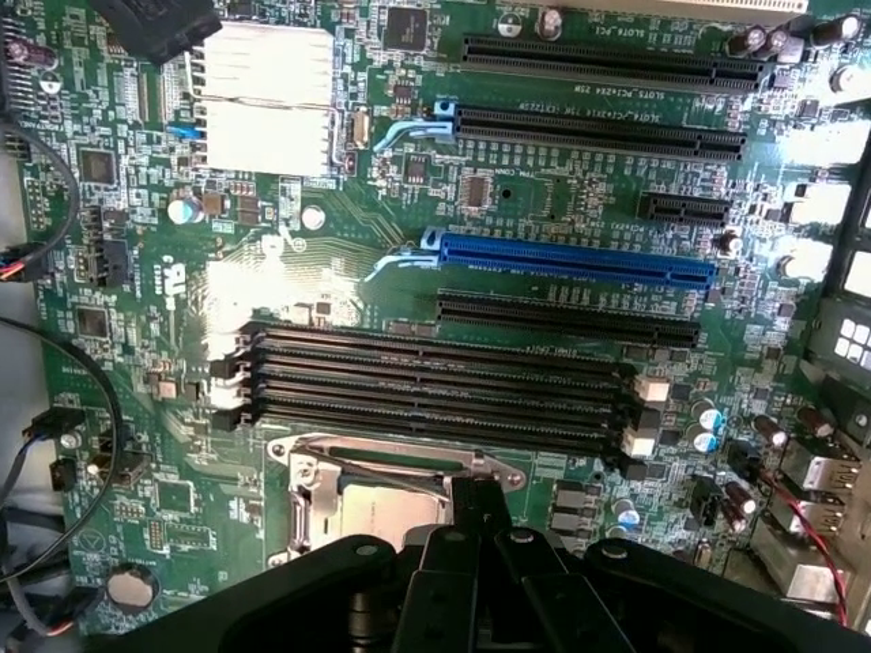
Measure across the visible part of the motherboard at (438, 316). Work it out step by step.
Real size ~ 28.5 cm
Edge pixels: (40, 316), (813, 316)
Apparent size = 813 - 40 = 773 px
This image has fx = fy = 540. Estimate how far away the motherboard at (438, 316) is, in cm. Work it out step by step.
Depth = focal length * real size / apparent size = 540 * 28.5 / 773 = 19.9 cm
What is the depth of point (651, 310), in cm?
18.8
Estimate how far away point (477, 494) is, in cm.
13.4
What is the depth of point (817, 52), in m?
0.161
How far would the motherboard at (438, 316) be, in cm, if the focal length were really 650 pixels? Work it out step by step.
Depth = focal length * real size / apparent size = 650 * 28.5 / 773 = 24.0 cm
